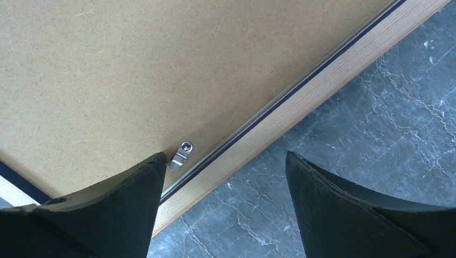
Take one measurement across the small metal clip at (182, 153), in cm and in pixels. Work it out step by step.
Physical span ≈ 2.3 cm
Endpoints: (172, 170), (190, 142)
Apparent span = sqrt((190 - 172)^2 + (170 - 142)^2) = 33 px
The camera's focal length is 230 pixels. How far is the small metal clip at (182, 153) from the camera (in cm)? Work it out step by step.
Distance from the camera = focal length * physical span / apparent span = 230 * 2.3 / 33 = 16.0 cm
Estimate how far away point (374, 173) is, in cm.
16.7
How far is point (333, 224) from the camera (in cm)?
8.3
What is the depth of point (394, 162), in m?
0.164
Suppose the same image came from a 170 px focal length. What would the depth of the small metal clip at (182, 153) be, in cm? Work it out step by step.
Distance from the camera = focal length * physical span / apparent span = 170 * 2.3 / 33 = 11.8 cm
